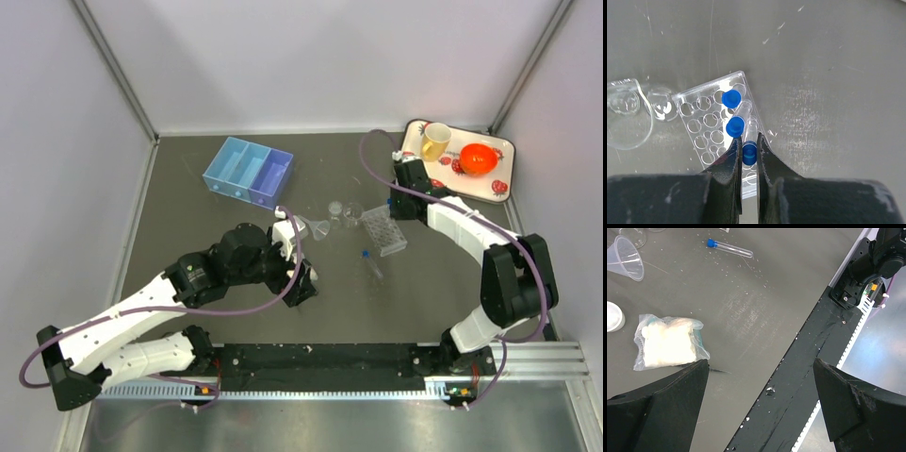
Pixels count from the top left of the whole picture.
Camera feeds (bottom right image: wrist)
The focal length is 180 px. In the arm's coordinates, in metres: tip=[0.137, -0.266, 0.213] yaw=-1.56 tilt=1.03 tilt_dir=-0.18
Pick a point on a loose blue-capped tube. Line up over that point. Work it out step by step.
Loose blue-capped tube: pixel (729, 247)
Going straight down, the gripper lands at: (729, 364)
Error right in the image: about -0.006 m
Error up in the image: about 0.227 m
Image right, in the arm's axes = (cos(yaw), sin(yaw)) = (cos(-1.56), sin(-1.56)) = (0.011, -1.000)
Image up, in the arm's axes = (-sin(yaw), cos(yaw)) = (1.000, 0.011)
Move = error right * image right + error up * image up = -0.006 * (0.011, -1.000) + 0.227 * (1.000, 0.011) = (0.227, 0.008) m
New position = tip + move = (0.137, -0.266) + (0.227, 0.008) = (0.364, -0.258) m
Distance to move = sqrt(0.227^2 + 0.008^2) = 0.227 m
Lined up to begin with (within 0.02 m)? 0.227 >= 0.02, so no
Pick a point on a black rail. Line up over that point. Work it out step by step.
Black rail: pixel (803, 382)
Going straight down, the gripper lands at: (729, 364)
Error right in the image: about 0.153 m
Error up in the image: about -0.037 m
Image right, in the arm's axes = (cos(yaw), sin(yaw)) = (cos(-1.56), sin(-1.56)) = (0.011, -1.000)
Image up, in the arm's axes = (-sin(yaw), cos(yaw)) = (1.000, 0.011)
Move = error right * image right + error up * image up = 0.153 * (0.011, -1.000) + (-0.037) * (1.000, 0.011) = (-0.035, -0.153) m
New position = tip + move = (0.137, -0.266) + (-0.035, -0.153) = (0.102, -0.419) m
Distance to move = sqrt((-0.035)^2 + (-0.153)^2) = 0.157 m
Lined up to begin with (within 0.02 m)? 0.157 >= 0.02, so no
